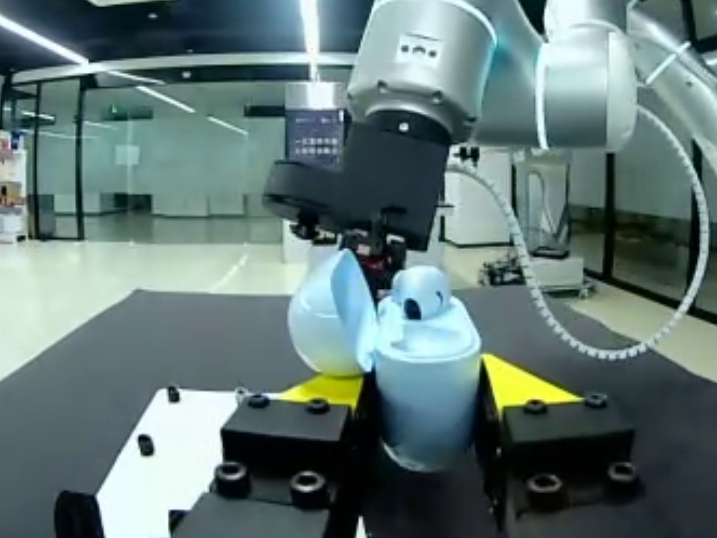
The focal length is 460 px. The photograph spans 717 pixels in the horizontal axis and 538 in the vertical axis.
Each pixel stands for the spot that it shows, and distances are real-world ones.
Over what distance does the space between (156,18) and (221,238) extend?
262.0 cm

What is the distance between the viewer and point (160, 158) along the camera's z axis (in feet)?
16.510

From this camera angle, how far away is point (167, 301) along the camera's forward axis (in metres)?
0.683

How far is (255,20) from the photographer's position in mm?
4402

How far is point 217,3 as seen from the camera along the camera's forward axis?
3.975m

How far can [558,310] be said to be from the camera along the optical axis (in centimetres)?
60.9

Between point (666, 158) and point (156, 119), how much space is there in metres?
5.347

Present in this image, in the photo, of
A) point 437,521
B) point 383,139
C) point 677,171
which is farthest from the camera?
point 677,171

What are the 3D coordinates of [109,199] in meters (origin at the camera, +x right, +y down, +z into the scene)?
(-3.137, -0.702, 5.018)

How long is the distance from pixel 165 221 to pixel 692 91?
535.2cm

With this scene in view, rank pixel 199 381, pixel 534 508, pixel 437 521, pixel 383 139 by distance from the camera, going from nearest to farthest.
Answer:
pixel 534 508 < pixel 437 521 < pixel 383 139 < pixel 199 381

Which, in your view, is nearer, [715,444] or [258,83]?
[715,444]

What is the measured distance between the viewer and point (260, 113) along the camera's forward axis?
5080 millimetres

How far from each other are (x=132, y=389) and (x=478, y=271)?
344.9 cm

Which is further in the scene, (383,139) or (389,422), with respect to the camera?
(383,139)

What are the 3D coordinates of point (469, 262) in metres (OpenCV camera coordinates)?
(0.956, -0.048, 3.860)

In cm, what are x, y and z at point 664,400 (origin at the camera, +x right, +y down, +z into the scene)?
(25.0, 12.6, 31.4)

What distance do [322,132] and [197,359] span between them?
3.968 m

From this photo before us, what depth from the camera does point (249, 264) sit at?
413.3 centimetres

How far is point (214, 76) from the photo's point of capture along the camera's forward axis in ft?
16.527

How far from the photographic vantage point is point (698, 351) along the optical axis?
171.0cm

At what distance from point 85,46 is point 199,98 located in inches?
73.82

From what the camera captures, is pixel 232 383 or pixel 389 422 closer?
pixel 389 422
